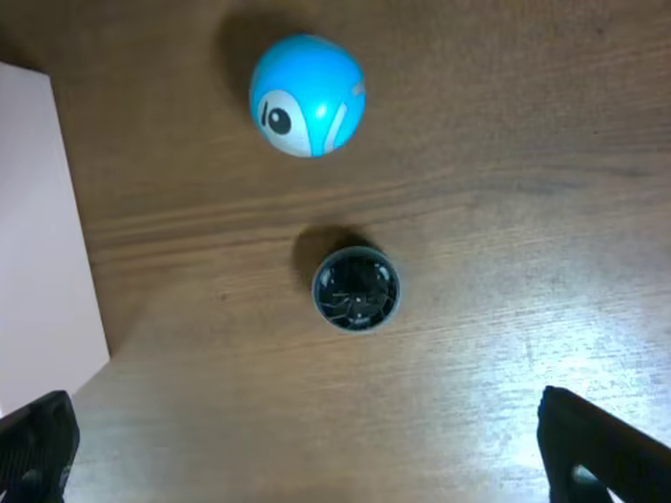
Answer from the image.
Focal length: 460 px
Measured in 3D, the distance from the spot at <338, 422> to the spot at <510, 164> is 20.1 centimetres.
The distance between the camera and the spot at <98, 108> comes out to 26.4 centimetres.
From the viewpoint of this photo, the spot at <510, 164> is 27.9 centimetres away.
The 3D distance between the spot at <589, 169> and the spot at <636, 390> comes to 15.1 centimetres.
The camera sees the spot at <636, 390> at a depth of 31.3 centimetres.
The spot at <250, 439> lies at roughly 31.5 centimetres from the camera.
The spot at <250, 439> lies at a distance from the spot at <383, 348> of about 11.4 centimetres.
